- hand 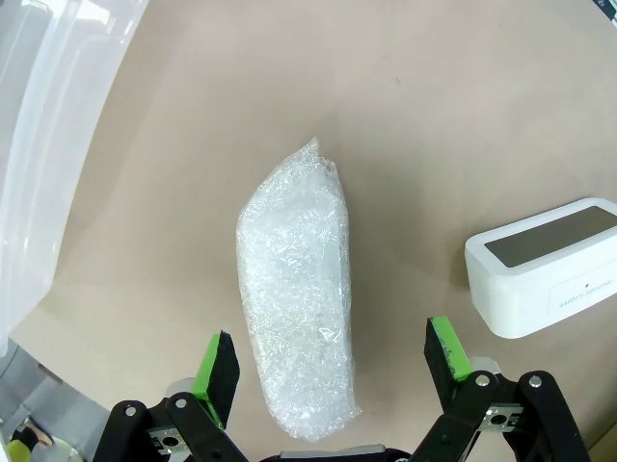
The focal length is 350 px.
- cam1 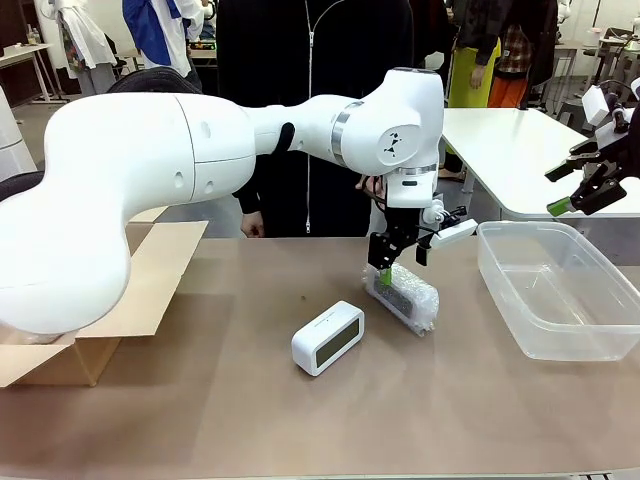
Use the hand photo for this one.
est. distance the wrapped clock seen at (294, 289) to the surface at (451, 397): 9.3 cm
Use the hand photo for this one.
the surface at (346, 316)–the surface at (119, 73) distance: 23.2 cm
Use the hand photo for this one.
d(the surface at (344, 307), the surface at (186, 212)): 13.6 cm
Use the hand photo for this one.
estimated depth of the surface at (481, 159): 22.0 cm
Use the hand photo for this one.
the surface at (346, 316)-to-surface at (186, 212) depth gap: 6.0 cm
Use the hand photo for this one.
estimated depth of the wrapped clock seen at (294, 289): 17.1 cm
